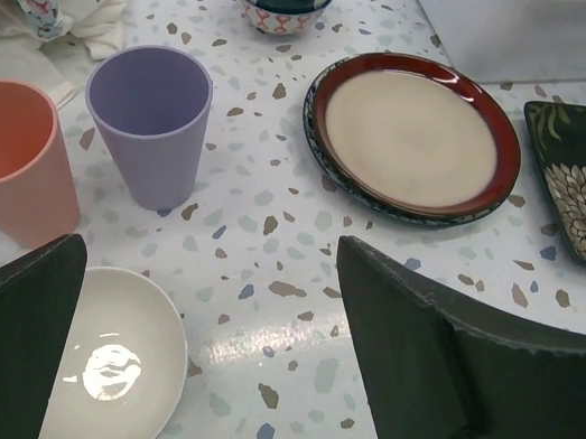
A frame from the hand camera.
[request] Turning the camera which way, left or right, would fail to move the dark plate @ (459, 214) toward the centre of the frame?
[reply] Left
[request] Which half of the photo would a careless crop have to discard to lose the part of the floral plate @ (557, 124), left or right?
[reply] Right
